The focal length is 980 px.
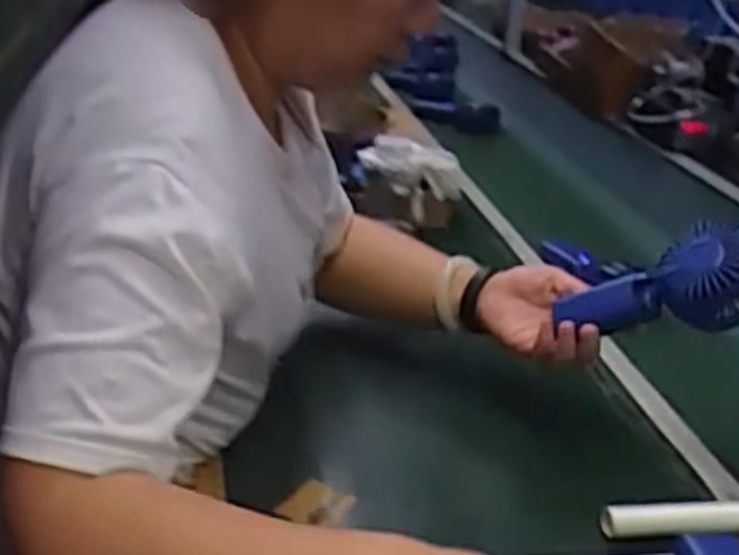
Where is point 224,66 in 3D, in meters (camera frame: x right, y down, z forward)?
(-0.100, -0.145, 0.664)

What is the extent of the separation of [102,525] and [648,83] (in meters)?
1.924

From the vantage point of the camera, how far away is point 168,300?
1.907 feet

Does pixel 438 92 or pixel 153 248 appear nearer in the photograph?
pixel 153 248

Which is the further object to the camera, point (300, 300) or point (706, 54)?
point (706, 54)

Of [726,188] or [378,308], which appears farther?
[726,188]

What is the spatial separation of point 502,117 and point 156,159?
153.8 cm

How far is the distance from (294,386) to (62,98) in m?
0.475

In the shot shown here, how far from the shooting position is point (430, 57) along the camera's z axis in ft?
9.507

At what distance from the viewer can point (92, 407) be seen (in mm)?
552

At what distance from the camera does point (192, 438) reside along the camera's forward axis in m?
0.778

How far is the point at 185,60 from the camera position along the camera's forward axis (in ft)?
2.095

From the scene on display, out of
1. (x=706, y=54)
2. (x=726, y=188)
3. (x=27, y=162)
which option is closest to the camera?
(x=27, y=162)

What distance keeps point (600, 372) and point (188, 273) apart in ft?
1.690

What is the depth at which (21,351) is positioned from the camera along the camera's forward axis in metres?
0.583

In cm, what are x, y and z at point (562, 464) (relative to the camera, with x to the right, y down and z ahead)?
(16.6, 16.0, 85.3)

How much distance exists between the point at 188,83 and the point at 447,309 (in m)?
0.431

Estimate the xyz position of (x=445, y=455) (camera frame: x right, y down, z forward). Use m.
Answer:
(0.069, 0.161, 0.899)

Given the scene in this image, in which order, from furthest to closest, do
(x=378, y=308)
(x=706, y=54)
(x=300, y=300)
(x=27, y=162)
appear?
(x=706, y=54) > (x=378, y=308) > (x=300, y=300) > (x=27, y=162)

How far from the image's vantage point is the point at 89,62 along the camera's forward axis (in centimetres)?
63.0

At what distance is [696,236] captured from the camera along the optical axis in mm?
826

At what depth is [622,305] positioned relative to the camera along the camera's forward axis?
0.842 m

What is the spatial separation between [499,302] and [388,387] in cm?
14.5
